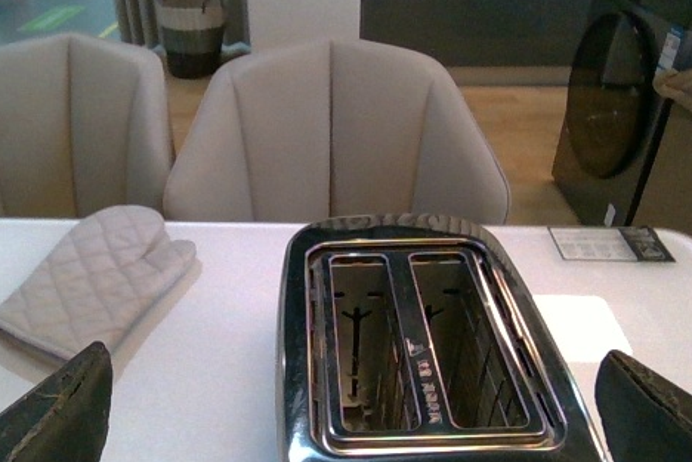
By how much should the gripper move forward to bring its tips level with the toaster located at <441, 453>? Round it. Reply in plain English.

Looking down the gripper's axis, the fingertips are behind the toaster located at <441, 453> by 0.11 meters.

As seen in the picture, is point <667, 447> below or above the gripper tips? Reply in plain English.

Point <667, 447> appears below the gripper tips in the picture.

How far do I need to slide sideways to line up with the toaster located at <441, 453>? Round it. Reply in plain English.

Seen from the wrist camera, the toaster located at <441, 453> is offset from the fingertips by 0.05 meters right.

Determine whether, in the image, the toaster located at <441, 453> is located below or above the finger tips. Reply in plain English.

In the image, the toaster located at <441, 453> is below the finger tips.

